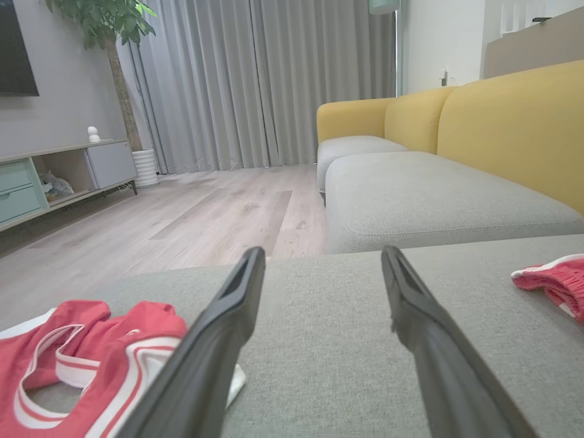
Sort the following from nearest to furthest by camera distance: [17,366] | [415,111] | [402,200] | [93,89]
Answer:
[17,366]
[402,200]
[415,111]
[93,89]

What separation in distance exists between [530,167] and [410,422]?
0.937 metres

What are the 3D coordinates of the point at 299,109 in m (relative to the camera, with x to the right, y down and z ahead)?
(0.096, -1.272, 3.524)

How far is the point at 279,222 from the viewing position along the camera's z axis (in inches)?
68.10

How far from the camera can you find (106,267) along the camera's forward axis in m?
1.403

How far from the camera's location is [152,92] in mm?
3592

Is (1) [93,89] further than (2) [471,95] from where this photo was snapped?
Yes

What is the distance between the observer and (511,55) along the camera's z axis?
134.8 centimetres

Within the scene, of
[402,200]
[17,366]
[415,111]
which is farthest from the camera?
[415,111]

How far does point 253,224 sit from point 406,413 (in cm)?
160.1

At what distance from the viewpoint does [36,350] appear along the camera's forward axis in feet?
0.889

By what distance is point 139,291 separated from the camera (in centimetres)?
41.9

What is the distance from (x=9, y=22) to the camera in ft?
6.626

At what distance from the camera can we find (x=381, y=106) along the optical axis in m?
2.634

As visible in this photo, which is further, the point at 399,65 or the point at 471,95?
the point at 399,65

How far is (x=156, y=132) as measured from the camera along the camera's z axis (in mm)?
3714

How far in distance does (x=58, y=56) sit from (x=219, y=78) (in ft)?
4.806

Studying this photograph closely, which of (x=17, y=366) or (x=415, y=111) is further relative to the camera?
(x=415, y=111)

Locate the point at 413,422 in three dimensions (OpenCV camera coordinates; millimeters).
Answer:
(80, 135, 181)

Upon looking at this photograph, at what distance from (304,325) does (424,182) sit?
0.679m

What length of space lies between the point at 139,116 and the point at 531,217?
157.58 inches

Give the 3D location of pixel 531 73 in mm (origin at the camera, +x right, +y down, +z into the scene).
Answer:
(763, -469, 873)

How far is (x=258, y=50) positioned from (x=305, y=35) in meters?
0.537
